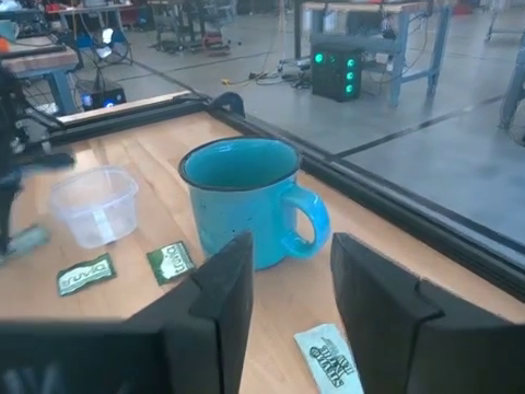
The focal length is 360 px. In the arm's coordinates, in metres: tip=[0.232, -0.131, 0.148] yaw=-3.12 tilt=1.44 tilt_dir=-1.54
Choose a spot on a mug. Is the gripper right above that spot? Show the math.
Mug: at (237, 171)
Where the gripper would land: below the picture
Gap right in the picture ≈ -0.039 m
Gap up in the picture ≈ 0.257 m
Picture right, in the arm's axes = (cos(yaw), sin(yaw)) = (cos(-3.12), sin(-3.12)) = (-1.000, -0.022)
Picture up, in the arm's axes = (-sin(yaw), cos(yaw)) = (0.022, -1.000)
Move = gap right * picture right + gap up * picture up = -0.039 * (-1.000, -0.022) + 0.257 * (0.022, -1.000) = (0.045, -0.256) m
Target = tip + move = (0.232, -0.131) + (0.045, -0.256) = (0.277, -0.387) m
Length of the move = sqrt(0.045^2 + (-0.256)^2) = 0.260 m
Lined up (within 0.02 m)? 0.260 >= 0.02, so no
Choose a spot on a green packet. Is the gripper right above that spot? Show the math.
Green packet: at (170, 258)
Where the gripper would land: below the picture
Gap right in the picture ≈ -0.111 m
Gap up in the picture ≈ 0.197 m
Picture right, in the arm's axes = (cos(yaw), sin(yaw)) = (cos(-3.12), sin(-3.12)) = (-1.000, -0.022)
Picture up, in the arm's axes = (-sin(yaw), cos(yaw)) = (0.022, -1.000)
Move = gap right * picture right + gap up * picture up = -0.111 * (-1.000, -0.022) + 0.197 * (0.022, -1.000) = (0.115, -0.195) m
Target = tip + move = (0.232, -0.131) + (0.115, -0.195) = (0.347, -0.326) m
Length of the move = sqrt(0.115^2 + (-0.195)^2) = 0.226 m
Lined up (within 0.02 m)? 0.226 >= 0.02, so no
